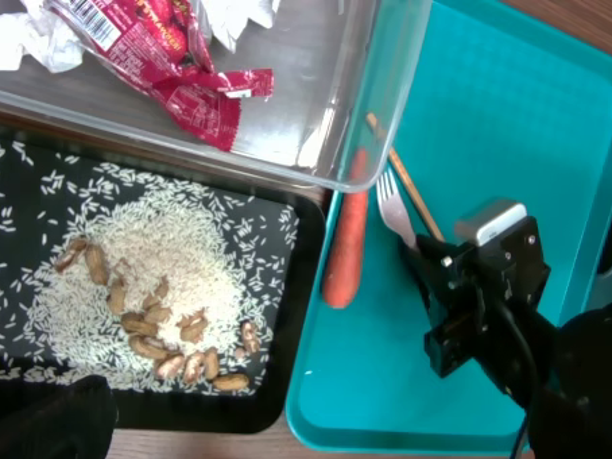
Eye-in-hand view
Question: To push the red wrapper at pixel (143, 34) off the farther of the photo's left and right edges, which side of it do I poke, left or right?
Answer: Left

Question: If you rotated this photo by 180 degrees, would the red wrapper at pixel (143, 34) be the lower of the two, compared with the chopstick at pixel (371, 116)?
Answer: Yes

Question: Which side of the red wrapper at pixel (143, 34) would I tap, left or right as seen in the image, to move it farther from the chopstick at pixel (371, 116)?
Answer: Right

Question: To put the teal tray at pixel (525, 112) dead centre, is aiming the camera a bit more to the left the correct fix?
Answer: No

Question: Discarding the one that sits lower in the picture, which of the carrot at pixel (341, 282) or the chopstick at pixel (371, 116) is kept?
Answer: The chopstick

